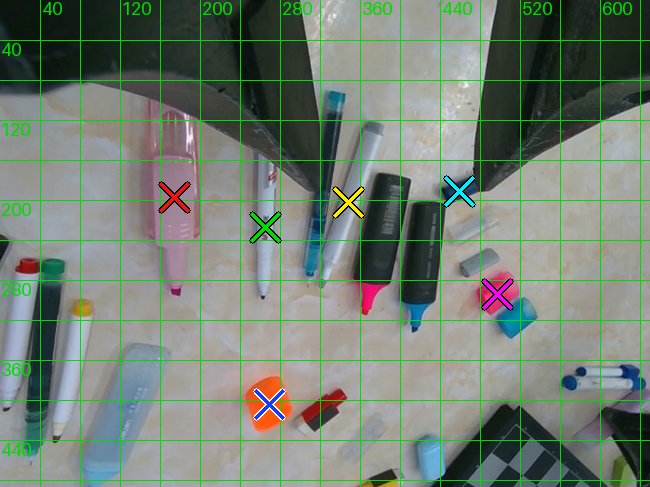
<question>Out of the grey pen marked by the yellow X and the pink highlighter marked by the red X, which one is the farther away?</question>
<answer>The grey pen.</answer>
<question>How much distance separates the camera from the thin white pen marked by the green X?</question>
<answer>25.7 centimeters.</answer>
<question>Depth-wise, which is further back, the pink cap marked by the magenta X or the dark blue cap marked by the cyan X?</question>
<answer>The pink cap.</answer>
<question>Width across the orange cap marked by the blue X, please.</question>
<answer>2.7 centimeters.</answer>
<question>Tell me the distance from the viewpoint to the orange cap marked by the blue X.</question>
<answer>28.0 centimeters.</answer>
